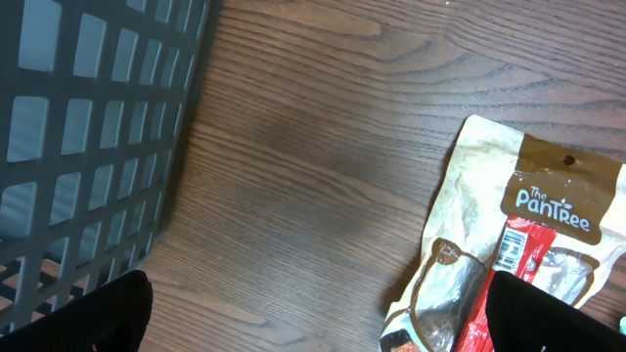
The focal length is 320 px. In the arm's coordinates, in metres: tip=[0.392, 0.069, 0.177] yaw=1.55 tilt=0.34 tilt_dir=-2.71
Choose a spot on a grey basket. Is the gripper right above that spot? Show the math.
Grey basket: at (101, 76)
Where the gripper would land: (345, 185)
Offset right in the image ≈ -0.103 m
Offset up in the image ≈ 0.071 m
Image right, in the arm's axes = (cos(yaw), sin(yaw)) = (cos(1.55), sin(1.55)) = (0.021, 1.000)
Image up, in the arm's axes = (-sin(yaw), cos(yaw)) = (-1.000, 0.021)
Move = offset right × image right + offset up × image up = -0.103 × (0.021, 1.000) + 0.071 × (-1.000, 0.021) = (-0.073, -0.102) m
Goal = tip + move = (0.392, 0.069) + (-0.073, -0.102) = (0.319, -0.033) m
Distance to move = √((-0.073)² + (-0.102)²) = 0.125 m
Lined up (within 0.02 m)? 0.125 ≥ 0.02, so no
